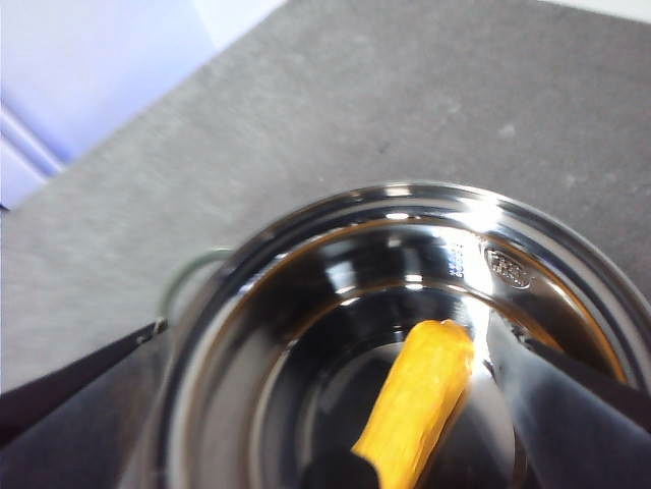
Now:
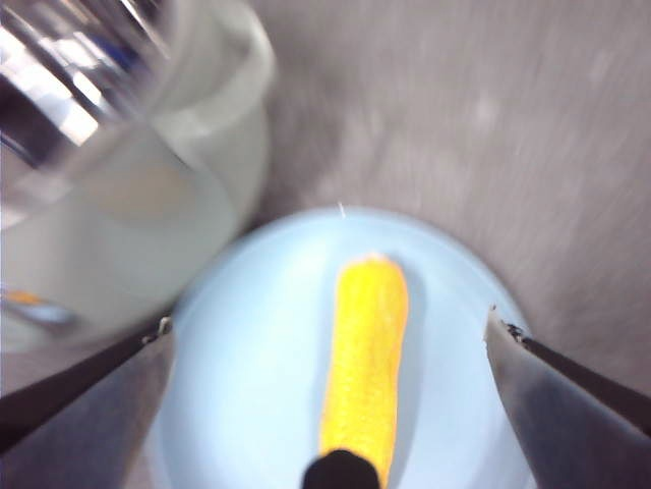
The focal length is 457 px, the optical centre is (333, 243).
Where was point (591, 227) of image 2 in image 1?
out of view
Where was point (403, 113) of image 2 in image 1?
out of view
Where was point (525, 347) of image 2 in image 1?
on the gripper
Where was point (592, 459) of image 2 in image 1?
on the gripper
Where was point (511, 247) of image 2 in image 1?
out of view
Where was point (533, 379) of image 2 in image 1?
on the gripper
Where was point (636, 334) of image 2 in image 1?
out of view
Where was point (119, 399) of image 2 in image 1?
on the gripper
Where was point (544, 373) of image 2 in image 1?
on the gripper
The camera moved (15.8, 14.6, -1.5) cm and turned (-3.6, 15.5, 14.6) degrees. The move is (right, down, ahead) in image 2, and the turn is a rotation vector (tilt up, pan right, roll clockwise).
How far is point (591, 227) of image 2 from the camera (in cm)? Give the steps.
Match in image 1: out of view, so can't triangulate
Depth ≈ 27.7 cm
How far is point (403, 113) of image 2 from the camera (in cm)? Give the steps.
Match in image 1: out of view, so can't triangulate
Depth ≈ 33.6 cm
